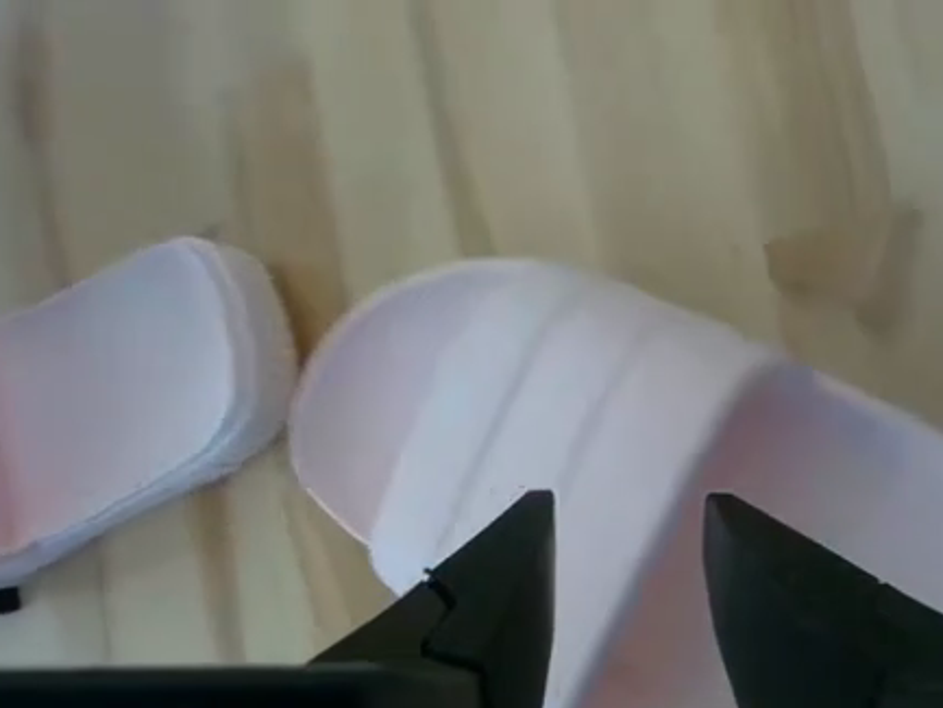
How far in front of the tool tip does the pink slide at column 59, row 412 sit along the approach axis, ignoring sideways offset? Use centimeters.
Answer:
16.0cm
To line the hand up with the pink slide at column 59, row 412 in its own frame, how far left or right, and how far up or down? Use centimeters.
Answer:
left by 21.0cm, then down by 4.4cm
